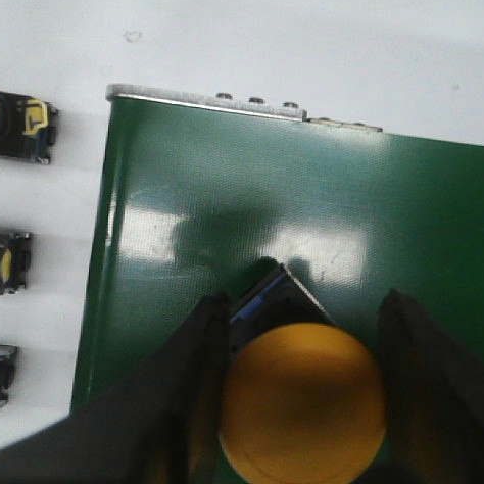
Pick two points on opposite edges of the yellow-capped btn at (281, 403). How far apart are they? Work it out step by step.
Physical size ≈ 3.6 cm
Edge pixels: (222, 403), (384, 403)
Apparent size = 384 - 222 = 162 px
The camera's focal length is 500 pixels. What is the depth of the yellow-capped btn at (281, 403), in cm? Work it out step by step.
Distance from the camera = focal length × physical size / apparent size = 500 × 3.6 / 162 = 11.1 cm
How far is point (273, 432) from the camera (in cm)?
10.8
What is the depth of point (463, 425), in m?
0.075
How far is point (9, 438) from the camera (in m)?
0.252
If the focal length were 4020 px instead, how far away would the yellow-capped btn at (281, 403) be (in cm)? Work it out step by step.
Distance from the camera = focal length × physical size / apparent size = 4020 × 3.6 / 162 = 89.3 cm
